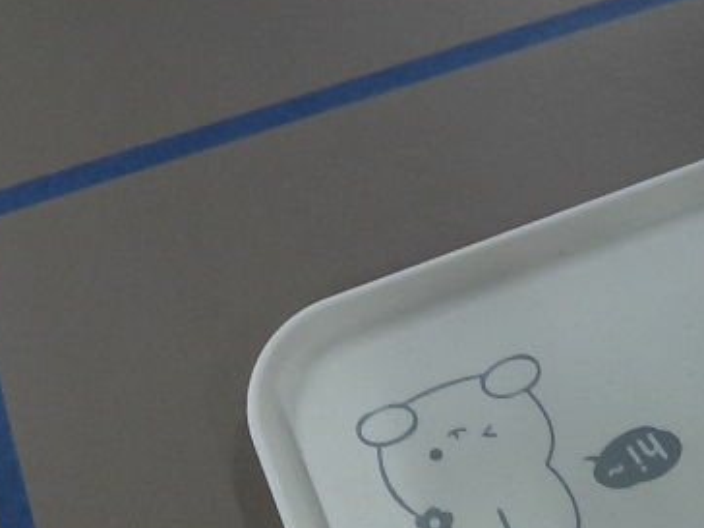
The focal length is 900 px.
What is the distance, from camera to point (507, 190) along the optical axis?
1.004ft

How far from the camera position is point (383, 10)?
0.343 metres

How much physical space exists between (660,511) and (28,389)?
0.195 m

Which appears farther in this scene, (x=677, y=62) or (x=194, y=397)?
(x=677, y=62)

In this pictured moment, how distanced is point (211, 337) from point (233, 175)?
2.36 inches

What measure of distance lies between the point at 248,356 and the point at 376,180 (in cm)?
7.5

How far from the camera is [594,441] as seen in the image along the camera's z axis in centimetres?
26.3

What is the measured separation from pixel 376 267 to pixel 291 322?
0.036 meters

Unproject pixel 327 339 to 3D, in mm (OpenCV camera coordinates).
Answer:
(-8, 24, 281)

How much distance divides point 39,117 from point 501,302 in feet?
0.571

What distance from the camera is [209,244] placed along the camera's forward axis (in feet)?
0.989

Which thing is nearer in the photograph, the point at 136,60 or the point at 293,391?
the point at 293,391

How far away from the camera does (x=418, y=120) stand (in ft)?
1.052

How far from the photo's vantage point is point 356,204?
12.06 inches

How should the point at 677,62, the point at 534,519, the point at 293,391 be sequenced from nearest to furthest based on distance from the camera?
the point at 534,519 < the point at 293,391 < the point at 677,62

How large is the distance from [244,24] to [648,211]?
161 millimetres

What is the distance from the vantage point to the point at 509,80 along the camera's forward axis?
327 millimetres

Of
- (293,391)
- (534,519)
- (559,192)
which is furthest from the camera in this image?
(559,192)

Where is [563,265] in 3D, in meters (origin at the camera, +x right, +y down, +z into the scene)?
(0.069, 0.001, 0.290)

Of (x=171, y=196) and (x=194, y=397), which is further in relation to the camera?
(x=171, y=196)

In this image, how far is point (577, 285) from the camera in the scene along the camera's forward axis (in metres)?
0.287

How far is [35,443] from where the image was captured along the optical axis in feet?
0.895

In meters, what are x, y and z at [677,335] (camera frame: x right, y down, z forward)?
(0.103, 0.022, 0.278)
